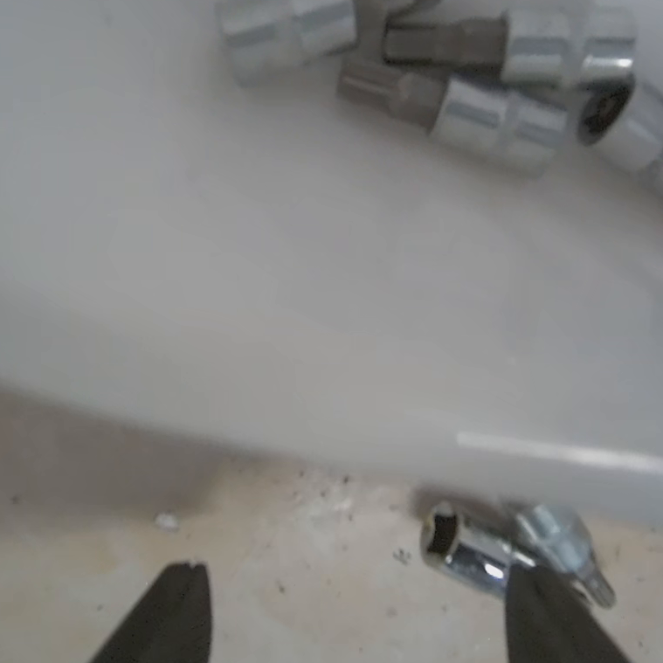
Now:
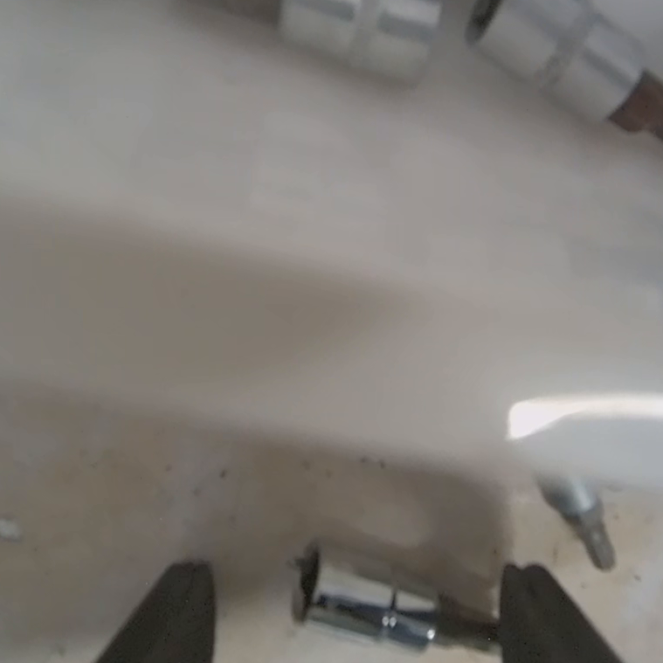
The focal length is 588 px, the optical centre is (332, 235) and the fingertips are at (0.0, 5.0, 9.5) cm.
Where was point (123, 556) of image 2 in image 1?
[260, 545]
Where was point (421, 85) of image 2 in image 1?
[542, 176]
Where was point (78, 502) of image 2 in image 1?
[226, 500]
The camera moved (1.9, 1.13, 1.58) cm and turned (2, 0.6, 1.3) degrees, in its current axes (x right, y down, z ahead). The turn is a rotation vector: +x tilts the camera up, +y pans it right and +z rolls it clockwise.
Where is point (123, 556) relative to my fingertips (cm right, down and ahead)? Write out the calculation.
Same point in image 1: (260, 545)
Lens distortion: small
Corrected for the turn = (260, 545) rotated by (-2, -0.6, -1.3) degrees = (260, 574)
Parallax in x = 260 - 123 = 137 px
Pixels from centre = 260 - 332 = -72 px
Depth = (focal length * move right - pixels from centre * move ahead) / parallax = (588 * 1.9 - (-72) * 1.58) / 137 = (1117.2 - (-113.76)) / 137 = 1230.96 / 137 = 9.0 cm
Right of the camera: about -3.2 cm
Down from the camera: about 4.6 cm
From the fingertips = (right, down, depth) - fingertips = (-3.2, 4.6, 9.0) - (0.0, 5.0, 9.5) = (-3.2, -0.4, -0.5) cm
If I closed now, would that point be between the fingertips? maybe
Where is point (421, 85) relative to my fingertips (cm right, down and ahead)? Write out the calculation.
Same point in image 1: (542, 176)
Lens distortion: small
Corrected for the turn = (542, 176) rotated by (-2, -0.6, -1.3) degrees = (533, 192)
Parallax in x = 533 - 421 = 112 px
Pixels from centre = 533 - 332 = 201 px
Depth = (focal length * move right - pixels from centre * move ahead) / parallax = (588 * 1.9 - 201 * 1.58) / 112 = (1117.2 - 317.58) / 112 = 799.62 / 112 = 7.1 cm
Right of the camera = (x - centre x) * depth / focal length = (421 - 332) * 7.1 / 588 = 1.1 cm
Down from the camera = (y - centre y) * depth / focal length = (85 - 235) * 7.1 / 588 = -1.8 cm
From the fingertips = (right, down, depth) - fingertips = (1.1, -1.8, 7.1) - (0.0, 5.0, 9.5) = (1.1, -6.8, -2.4) cm
If I closed now, would that point be between the fingertips? no
